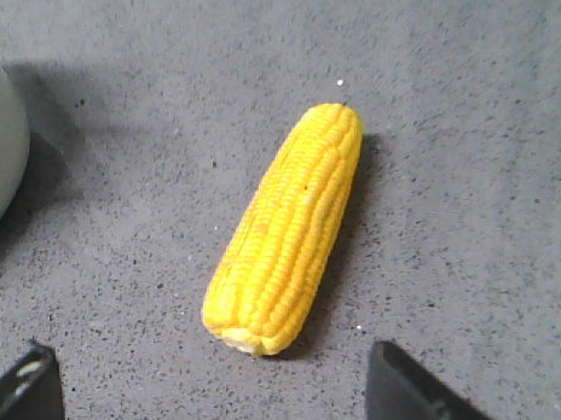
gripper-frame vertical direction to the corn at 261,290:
Down.
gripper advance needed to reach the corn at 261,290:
0.149 metres.
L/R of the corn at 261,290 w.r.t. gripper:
Right.
